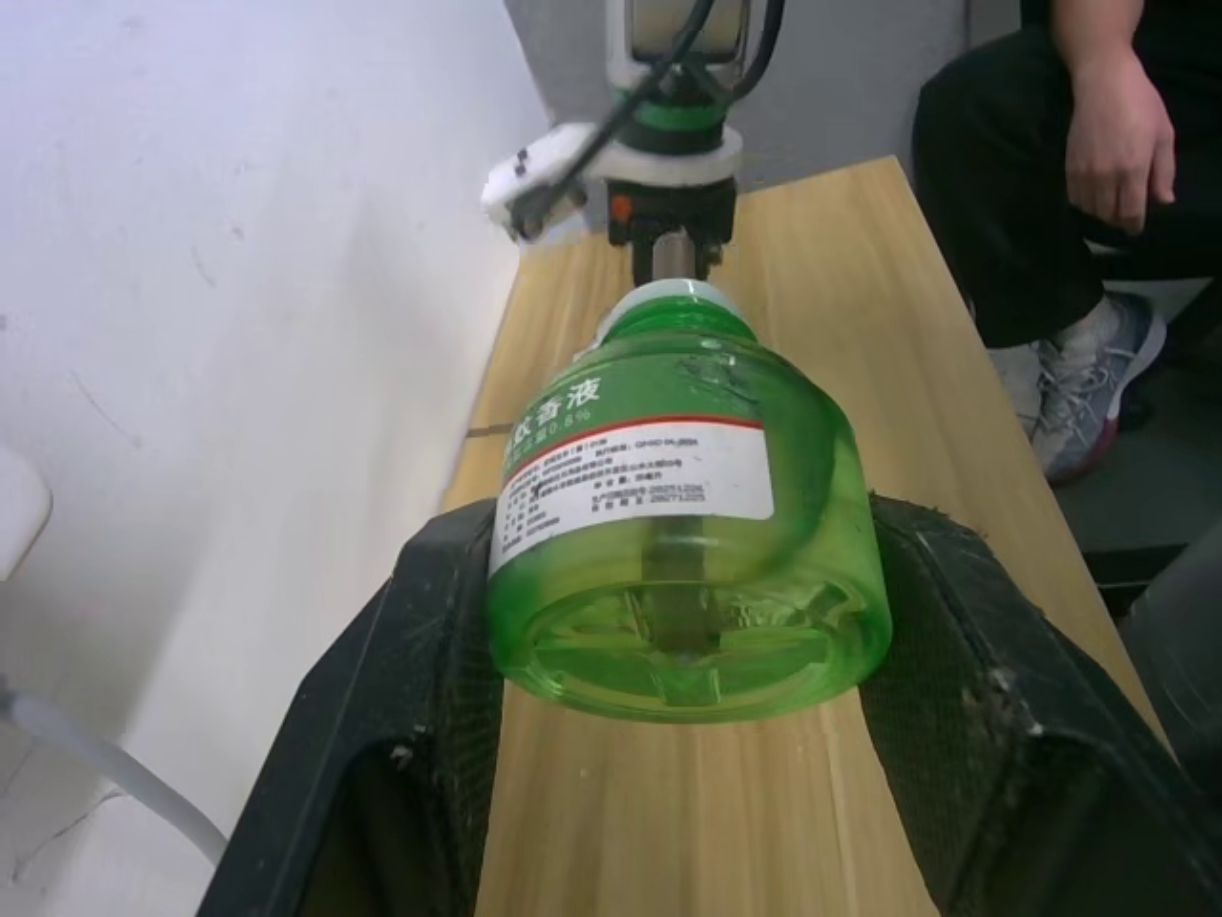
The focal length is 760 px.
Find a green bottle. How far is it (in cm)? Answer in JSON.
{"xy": [684, 574], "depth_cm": 6.7}
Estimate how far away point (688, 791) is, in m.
0.283
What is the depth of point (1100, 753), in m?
0.056
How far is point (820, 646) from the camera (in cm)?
7.7
